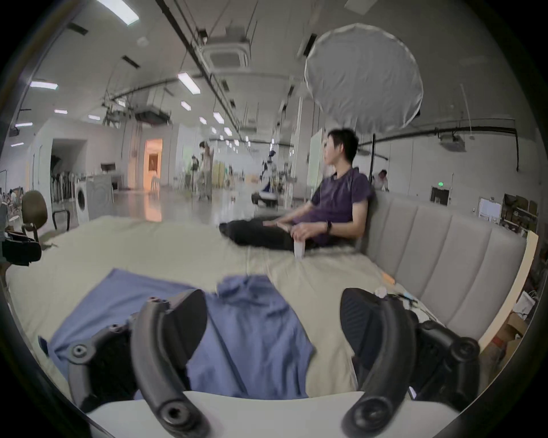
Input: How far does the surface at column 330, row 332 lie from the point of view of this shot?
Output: Estimated at 13.2 inches.
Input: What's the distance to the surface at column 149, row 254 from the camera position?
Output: 22.3 inches from the camera.
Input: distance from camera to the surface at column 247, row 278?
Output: It's 19.1 inches away.
